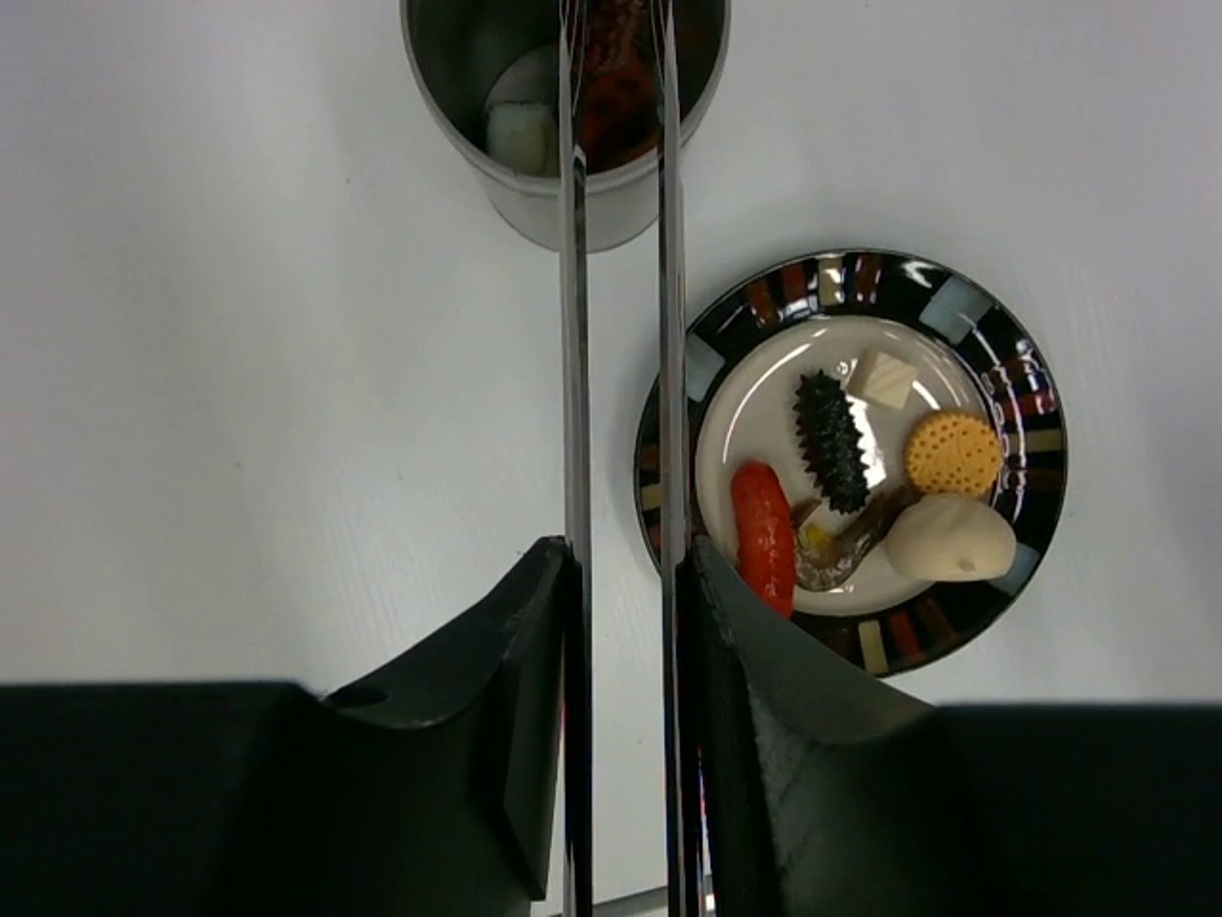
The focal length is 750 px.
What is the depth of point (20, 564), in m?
0.405
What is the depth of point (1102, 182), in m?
0.390
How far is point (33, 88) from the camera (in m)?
0.376
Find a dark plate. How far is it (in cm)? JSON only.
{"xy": [909, 291], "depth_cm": 37.5}
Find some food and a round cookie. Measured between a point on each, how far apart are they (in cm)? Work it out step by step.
Food: at (760, 507), depth ≈ 37.5 cm
Round cookie: at (951, 453), depth ≈ 38.5 cm
Difference across the image ≈ 10.5 cm
Depth difference = 38.5 - 37.5 = 1.0 cm
Total distance = √(difference across the image² + depth difference²) = √(10.5² + 1.0²) = 10.5 cm
